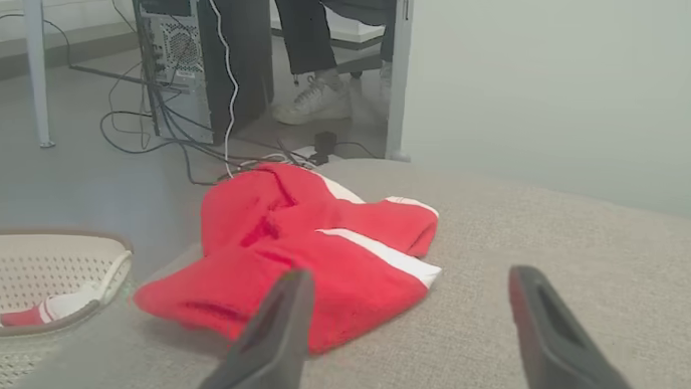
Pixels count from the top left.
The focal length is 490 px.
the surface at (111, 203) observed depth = 130cm.
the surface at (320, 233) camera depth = 34cm.
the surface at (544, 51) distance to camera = 76cm.
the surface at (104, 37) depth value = 257cm.
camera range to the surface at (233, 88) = 166cm.
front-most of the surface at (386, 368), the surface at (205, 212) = The surface at (386, 368).
